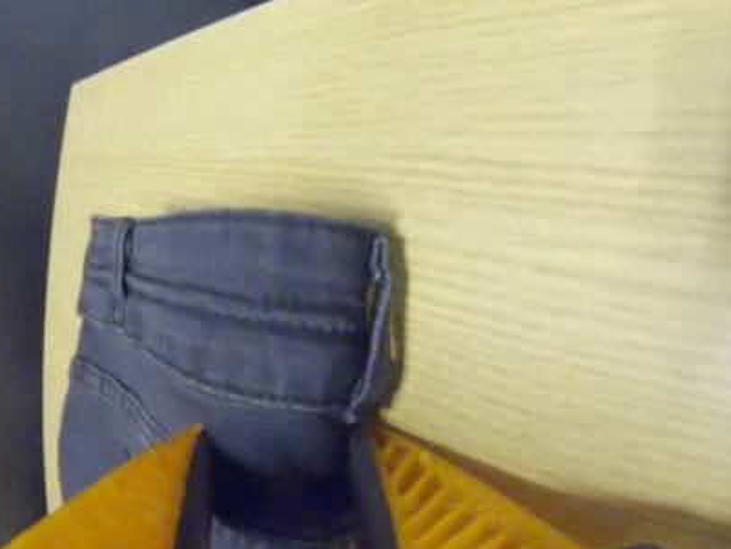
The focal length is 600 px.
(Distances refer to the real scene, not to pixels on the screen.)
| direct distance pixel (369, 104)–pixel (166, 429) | 11.8 cm |
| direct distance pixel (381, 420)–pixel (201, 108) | 15.9 cm |
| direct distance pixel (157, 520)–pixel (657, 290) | 10.0 cm |
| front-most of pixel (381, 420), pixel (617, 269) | pixel (617, 269) |
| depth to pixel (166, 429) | 15.8 cm |
